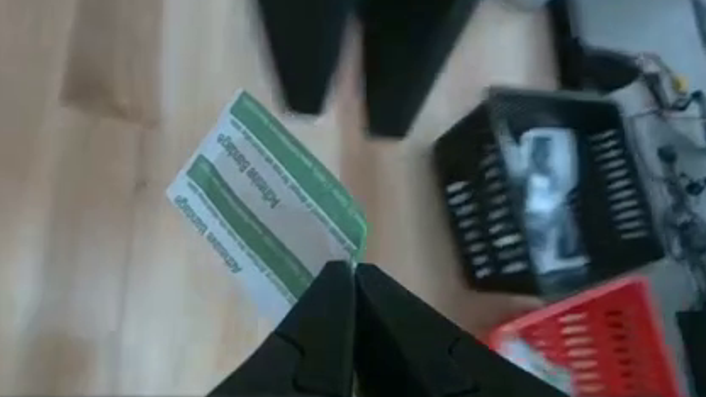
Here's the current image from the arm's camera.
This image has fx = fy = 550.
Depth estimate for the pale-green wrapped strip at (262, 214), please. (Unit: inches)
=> The camera is 4.7in from the pale-green wrapped strip at (262, 214).
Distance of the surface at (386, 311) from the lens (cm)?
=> Approximately 8.4cm.
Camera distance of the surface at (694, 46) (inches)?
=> The depth is 136.6in.
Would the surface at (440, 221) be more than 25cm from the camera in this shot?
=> yes
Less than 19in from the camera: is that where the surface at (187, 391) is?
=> yes
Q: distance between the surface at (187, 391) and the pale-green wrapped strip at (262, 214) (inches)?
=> That's roughly 4.5in.
